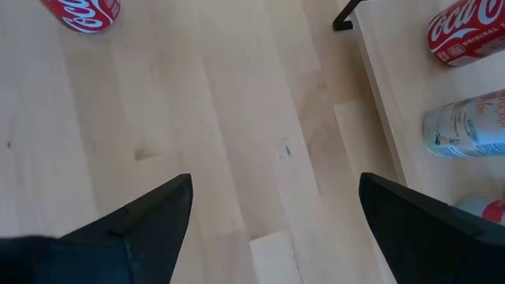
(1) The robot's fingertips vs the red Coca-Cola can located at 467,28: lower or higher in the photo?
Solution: lower
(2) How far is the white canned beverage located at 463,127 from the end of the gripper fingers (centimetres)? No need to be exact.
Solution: ~22 cm
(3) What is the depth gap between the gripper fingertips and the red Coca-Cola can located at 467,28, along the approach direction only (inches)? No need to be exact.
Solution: ~7 in
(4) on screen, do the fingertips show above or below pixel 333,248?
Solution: above
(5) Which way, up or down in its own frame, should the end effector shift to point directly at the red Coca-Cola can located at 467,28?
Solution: up
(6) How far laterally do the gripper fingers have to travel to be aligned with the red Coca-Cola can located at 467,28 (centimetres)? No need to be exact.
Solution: right 20 cm
